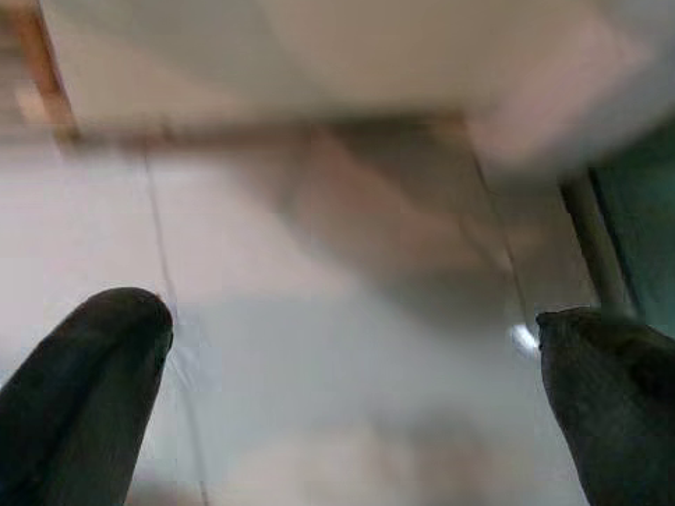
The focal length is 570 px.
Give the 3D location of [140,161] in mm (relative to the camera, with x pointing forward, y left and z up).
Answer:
(752, 266, 124)

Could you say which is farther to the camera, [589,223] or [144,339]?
[589,223]

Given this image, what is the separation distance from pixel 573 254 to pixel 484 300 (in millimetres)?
170

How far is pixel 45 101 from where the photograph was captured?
63.7 centimetres

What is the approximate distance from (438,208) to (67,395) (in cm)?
81.0

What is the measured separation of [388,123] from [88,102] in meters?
0.44

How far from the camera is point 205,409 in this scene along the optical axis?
26.47 inches

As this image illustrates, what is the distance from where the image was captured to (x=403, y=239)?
826 mm

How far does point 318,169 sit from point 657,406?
2.532 feet

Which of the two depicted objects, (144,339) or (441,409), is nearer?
(144,339)

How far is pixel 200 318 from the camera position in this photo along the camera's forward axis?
0.71 meters

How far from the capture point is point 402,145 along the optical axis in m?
0.87

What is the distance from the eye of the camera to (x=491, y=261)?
842 mm

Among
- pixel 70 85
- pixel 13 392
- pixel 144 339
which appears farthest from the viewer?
pixel 70 85

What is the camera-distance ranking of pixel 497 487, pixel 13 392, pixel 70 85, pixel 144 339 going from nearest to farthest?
pixel 13 392, pixel 144 339, pixel 70 85, pixel 497 487

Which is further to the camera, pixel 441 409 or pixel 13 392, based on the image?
pixel 441 409

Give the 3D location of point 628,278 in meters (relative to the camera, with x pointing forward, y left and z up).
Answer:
(0.862, -0.435, -0.038)

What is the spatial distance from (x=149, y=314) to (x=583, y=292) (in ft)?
2.85

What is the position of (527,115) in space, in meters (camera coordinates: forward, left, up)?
(0.830, -0.273, 0.198)

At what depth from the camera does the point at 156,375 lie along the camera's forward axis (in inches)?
3.69

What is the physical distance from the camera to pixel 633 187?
0.89m

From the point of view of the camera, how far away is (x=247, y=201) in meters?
0.79

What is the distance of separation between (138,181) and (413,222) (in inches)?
15.38
